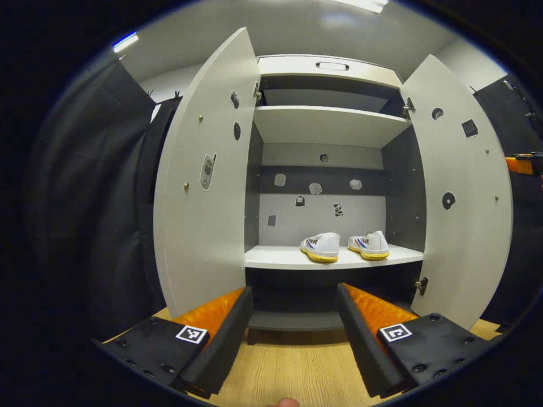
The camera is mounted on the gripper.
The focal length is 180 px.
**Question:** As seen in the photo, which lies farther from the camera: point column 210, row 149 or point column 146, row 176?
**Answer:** point column 146, row 176

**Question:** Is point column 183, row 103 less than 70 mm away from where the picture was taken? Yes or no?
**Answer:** No

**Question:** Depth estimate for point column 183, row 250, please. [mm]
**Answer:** 180

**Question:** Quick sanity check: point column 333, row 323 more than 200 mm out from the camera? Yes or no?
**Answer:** Yes

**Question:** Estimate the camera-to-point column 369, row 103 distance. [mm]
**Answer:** 546

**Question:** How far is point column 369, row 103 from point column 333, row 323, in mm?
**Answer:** 910

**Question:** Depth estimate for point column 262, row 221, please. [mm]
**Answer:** 693

